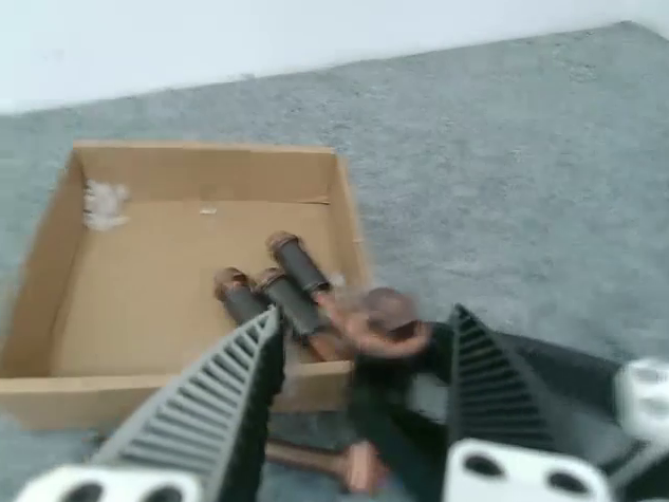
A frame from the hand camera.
how far between the spot at pixel (x=598, y=169) and the spot at pixel (x=194, y=170)
In metres, please. Answer: About 0.295 metres.
Measure the straight-line distance from the spot at pixel (x=49, y=249) to the spot at pixel (x=462, y=90). In metres, please. Answer: About 0.348 metres.
Please tell me the depth of the spot at pixel (x=49, y=249) as seen from the camera. In metres, please. Answer: About 0.246 metres.
Tell me the distance between the camera and the spot at pixel (x=598, y=169). In metres, please. Answer: About 0.364 metres.
what depth is the spot at pixel (x=564, y=94) at
In metres, please. Answer: About 0.438 metres.
Depth of the spot at pixel (x=117, y=468) from the viewer, in metres? Answer: About 0.074 metres.
